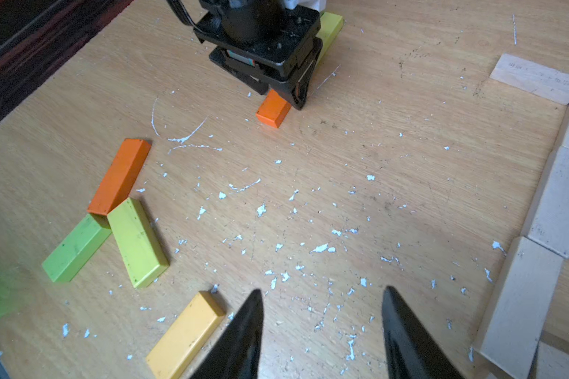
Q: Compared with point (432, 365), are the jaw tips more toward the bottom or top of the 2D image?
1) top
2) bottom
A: 1
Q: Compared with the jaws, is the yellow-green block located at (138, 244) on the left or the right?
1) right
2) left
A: 2
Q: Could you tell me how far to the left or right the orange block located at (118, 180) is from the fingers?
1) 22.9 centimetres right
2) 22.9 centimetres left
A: 2
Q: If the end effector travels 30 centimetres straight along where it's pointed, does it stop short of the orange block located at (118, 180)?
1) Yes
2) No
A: 2
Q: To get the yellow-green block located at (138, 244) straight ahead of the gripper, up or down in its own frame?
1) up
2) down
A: 2
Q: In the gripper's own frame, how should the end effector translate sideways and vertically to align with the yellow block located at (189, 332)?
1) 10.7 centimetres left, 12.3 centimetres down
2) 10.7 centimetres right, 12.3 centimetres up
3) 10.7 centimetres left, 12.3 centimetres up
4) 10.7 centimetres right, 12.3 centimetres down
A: 1
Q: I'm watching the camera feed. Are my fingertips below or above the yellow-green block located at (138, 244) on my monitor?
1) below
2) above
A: 1
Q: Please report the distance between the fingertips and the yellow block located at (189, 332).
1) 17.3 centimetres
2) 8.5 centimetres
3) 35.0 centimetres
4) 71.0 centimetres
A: 1
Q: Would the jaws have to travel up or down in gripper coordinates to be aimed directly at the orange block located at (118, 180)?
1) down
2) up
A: 1
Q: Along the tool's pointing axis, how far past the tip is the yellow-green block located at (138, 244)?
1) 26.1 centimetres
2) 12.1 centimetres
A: 2
